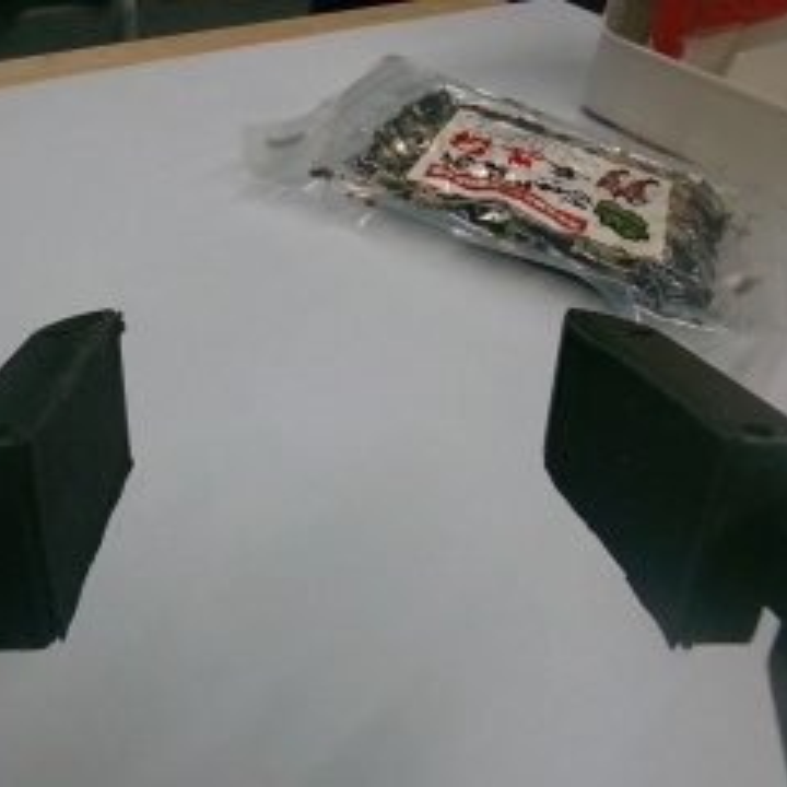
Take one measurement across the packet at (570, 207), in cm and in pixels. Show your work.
Real size ≈ 23.3 cm
Opposite edges: (316, 111), (764, 281)
Size in pixels = sqrt((764 - 316)^2 + (281 - 111)^2) = 479 px
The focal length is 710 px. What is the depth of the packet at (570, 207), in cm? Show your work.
Depth = focal length * real size / size in pixels = 710 * 23.3 / 479 = 34.5 cm
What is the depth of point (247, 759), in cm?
15.9
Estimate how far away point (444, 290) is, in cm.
30.0
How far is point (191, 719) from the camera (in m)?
0.164
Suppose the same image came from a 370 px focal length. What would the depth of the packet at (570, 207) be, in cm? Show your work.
Depth = focal length * real size / size in pixels = 370 * 23.3 / 479 = 18.0 cm
